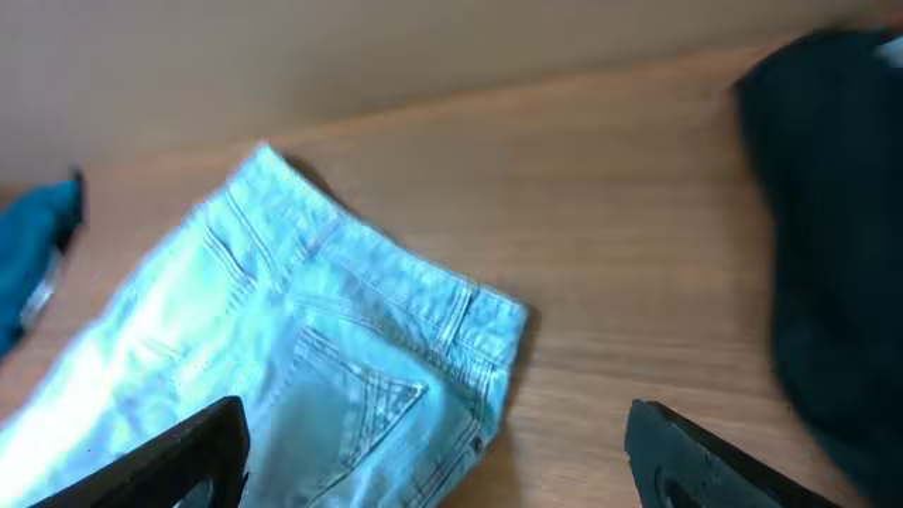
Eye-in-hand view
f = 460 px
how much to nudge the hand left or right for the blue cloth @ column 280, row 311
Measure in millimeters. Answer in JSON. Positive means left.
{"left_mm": 137}
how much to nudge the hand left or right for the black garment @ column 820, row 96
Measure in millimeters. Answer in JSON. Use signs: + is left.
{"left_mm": -172}
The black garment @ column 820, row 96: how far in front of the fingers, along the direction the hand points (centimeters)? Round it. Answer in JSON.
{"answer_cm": 15}
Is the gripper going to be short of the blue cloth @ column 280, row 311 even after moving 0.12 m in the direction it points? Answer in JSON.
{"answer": true}
